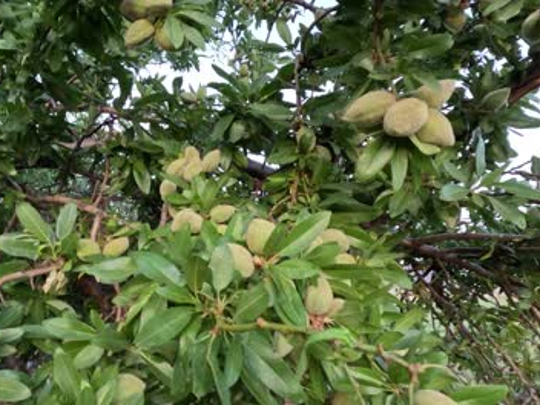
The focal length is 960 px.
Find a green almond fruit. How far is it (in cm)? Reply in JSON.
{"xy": [368, 109], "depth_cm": 65.9}
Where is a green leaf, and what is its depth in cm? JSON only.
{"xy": [109, 270], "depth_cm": 63.5}
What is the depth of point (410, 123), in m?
0.64
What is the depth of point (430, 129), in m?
0.65
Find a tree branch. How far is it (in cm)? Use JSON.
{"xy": [28, 273], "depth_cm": 71.3}
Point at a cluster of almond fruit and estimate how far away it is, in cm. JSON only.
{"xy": [405, 114], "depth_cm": 63.9}
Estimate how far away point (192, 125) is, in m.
0.98
